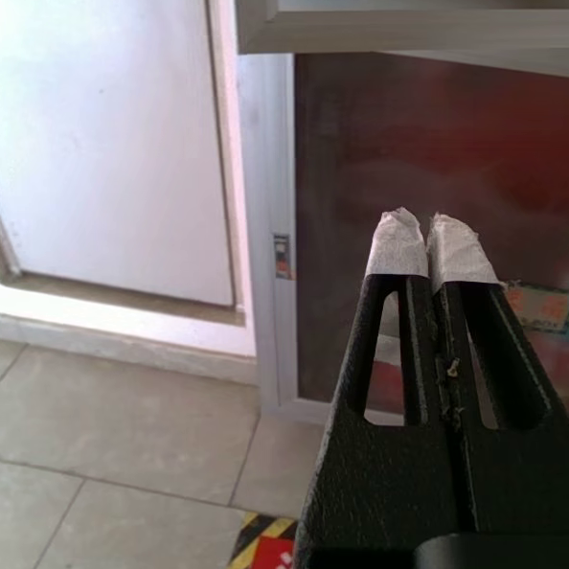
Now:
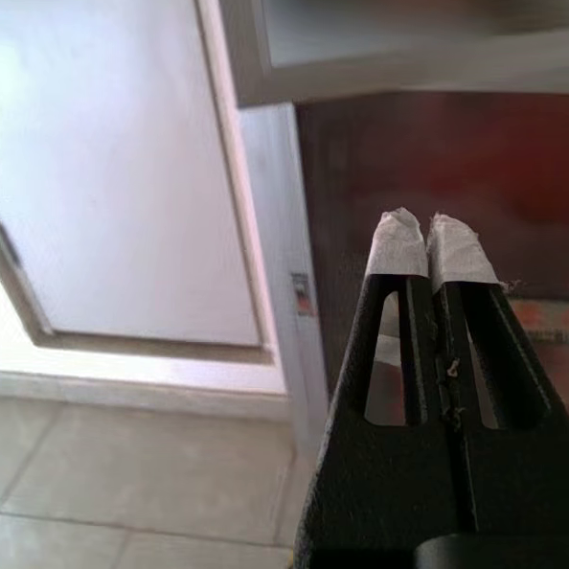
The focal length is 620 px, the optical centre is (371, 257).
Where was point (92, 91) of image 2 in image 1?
[83, 25]
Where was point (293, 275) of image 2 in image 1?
[275, 236]
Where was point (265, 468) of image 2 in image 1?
[227, 429]
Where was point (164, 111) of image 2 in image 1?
[156, 55]
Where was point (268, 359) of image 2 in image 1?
[240, 320]
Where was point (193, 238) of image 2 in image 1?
[175, 189]
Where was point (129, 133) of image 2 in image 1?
[118, 74]
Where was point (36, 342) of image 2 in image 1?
[3, 281]
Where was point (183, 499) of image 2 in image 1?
[141, 452]
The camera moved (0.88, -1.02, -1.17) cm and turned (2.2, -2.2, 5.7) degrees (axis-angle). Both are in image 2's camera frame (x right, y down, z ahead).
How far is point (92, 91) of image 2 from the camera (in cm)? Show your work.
Same point in image 1: (83, 25)
Lens distortion: small
Corrected for the turn = (83, 25) rotated by (-2.2, 2.2, -5.7) degrees = (95, 83)
Parallax in y = 83 - 91 = -8 px, too small to triangulate
Depth by eye ≈ 100.8 cm
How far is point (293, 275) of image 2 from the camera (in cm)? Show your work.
Same point in image 1: (275, 236)
Lens distortion: small
Corrected for the turn = (275, 236) rotated by (-2.2, 2.2, -5.7) degrees = (299, 268)
Parallax in y = 268 - 275 = -7 px, too small to triangulate
Depth by eye ≈ 89.8 cm
